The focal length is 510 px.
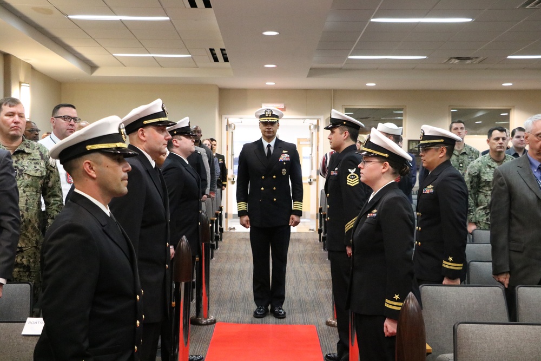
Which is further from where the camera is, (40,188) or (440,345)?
(40,188)

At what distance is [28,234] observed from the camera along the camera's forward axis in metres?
3.48

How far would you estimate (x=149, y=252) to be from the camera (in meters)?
2.55

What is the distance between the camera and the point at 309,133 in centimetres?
1486

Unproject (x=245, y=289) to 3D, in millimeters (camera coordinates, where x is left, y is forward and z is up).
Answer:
(279, 5809, -1241)

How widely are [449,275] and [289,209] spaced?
193cm

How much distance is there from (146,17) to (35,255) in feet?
15.2

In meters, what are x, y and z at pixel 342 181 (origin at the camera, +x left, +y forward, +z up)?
(-0.51, 3.63, -0.01)

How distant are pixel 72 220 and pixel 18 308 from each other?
4.63 feet

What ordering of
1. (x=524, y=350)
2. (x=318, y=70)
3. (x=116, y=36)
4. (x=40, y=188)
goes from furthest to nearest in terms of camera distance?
(x=318, y=70) → (x=116, y=36) → (x=40, y=188) → (x=524, y=350)

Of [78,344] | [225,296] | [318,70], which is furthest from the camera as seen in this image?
[318,70]

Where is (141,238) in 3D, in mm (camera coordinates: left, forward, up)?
(635, 2520, -288)

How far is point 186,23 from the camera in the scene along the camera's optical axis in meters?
7.48

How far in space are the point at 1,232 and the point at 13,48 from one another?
6.62 metres

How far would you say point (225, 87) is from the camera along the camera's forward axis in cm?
1245

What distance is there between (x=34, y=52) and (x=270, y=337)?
6834 mm

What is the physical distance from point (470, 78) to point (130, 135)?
9.97 m

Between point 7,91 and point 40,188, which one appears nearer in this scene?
point 40,188

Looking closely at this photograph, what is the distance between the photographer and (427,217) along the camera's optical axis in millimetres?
3150

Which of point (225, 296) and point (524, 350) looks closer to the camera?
point (524, 350)

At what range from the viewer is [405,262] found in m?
2.23

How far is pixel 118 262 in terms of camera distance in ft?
5.43

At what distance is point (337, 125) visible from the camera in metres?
3.77
